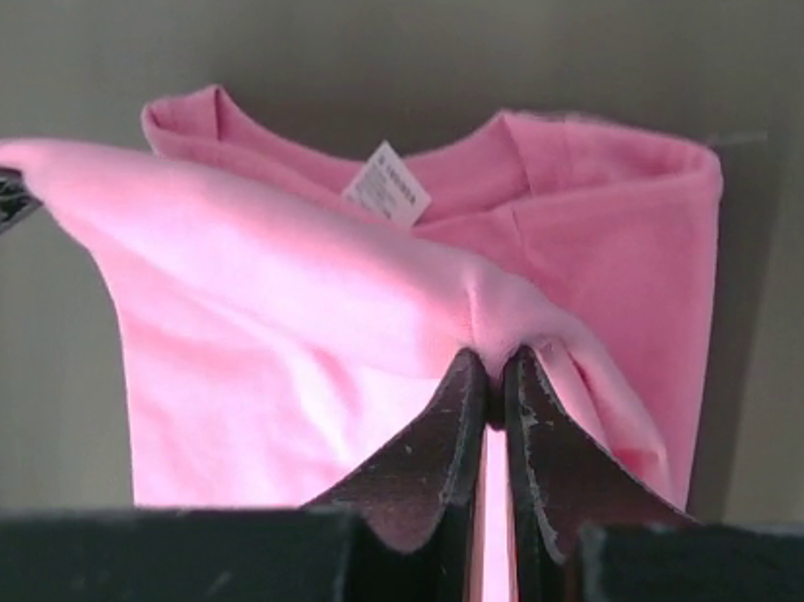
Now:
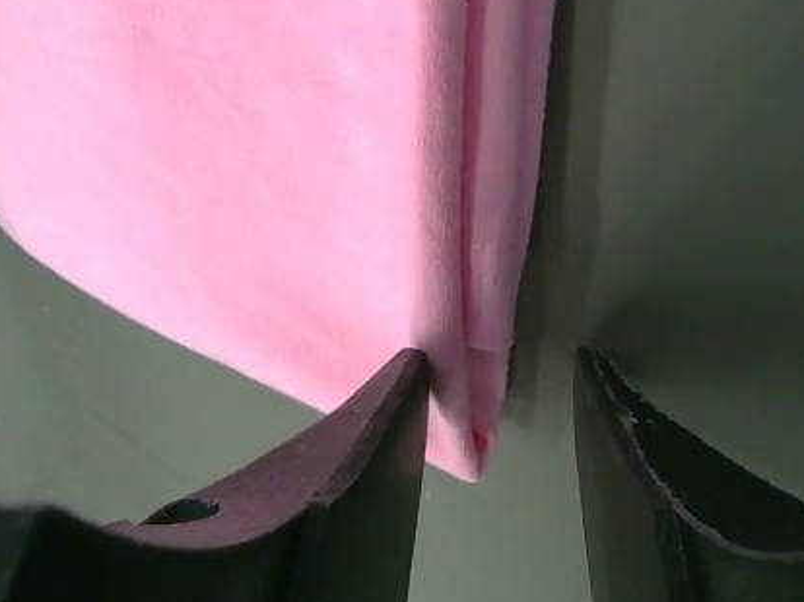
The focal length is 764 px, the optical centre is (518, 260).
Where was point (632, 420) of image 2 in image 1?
on the gripper
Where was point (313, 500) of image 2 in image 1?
on the gripper
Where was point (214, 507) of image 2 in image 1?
on the gripper
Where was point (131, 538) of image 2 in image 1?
on the gripper
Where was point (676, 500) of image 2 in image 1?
on the gripper
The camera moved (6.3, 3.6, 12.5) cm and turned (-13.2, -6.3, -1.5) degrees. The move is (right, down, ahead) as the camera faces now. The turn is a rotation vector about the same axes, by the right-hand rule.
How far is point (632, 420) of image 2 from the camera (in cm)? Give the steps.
In image 1: it moves with the camera, so can't triangulate
Depth by eye ~ 10.6 cm
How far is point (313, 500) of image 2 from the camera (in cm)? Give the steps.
In image 1: it moves with the camera, so can't triangulate
Depth by eye ~ 7.8 cm
